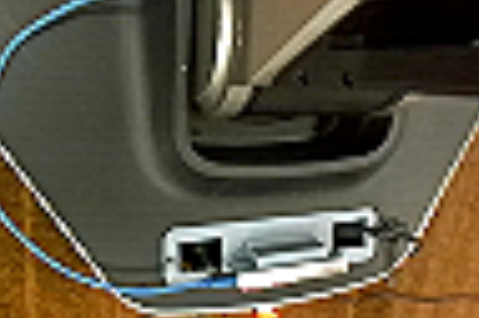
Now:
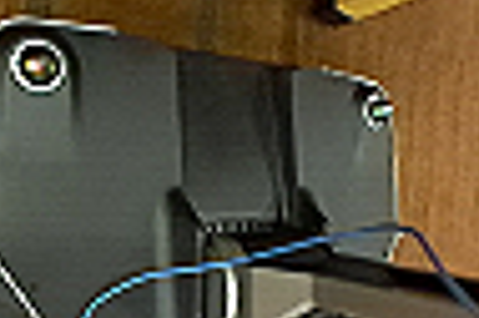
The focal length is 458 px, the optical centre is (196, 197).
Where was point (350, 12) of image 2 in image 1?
out of view
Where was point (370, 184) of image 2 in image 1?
out of view
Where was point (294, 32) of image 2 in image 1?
out of view
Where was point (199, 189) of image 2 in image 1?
out of view
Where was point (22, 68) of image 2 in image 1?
out of view
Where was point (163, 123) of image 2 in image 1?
out of view
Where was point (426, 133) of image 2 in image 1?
out of view
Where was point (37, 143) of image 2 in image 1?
out of view
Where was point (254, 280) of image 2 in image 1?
out of view
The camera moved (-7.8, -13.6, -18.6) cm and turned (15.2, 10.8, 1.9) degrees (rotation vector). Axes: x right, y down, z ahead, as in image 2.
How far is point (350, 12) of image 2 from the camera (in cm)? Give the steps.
Match in image 1: out of view, so can't triangulate
Estimated depth ~ 100.6 cm
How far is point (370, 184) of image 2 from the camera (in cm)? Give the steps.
Match in image 1: out of view, so can't triangulate
Estimated depth ~ 76.1 cm
